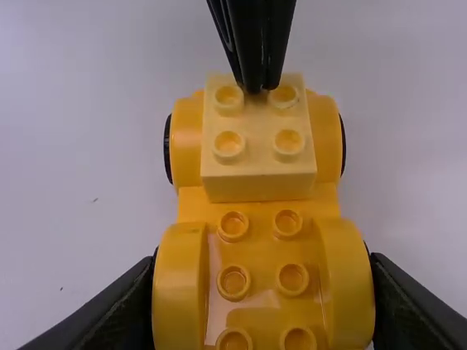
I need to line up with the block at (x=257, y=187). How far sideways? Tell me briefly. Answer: 0.2 cm left or so.
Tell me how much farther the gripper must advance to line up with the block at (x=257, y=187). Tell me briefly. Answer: Close to 0.9 cm.
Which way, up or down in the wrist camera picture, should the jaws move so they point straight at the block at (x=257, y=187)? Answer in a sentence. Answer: That's a move up.
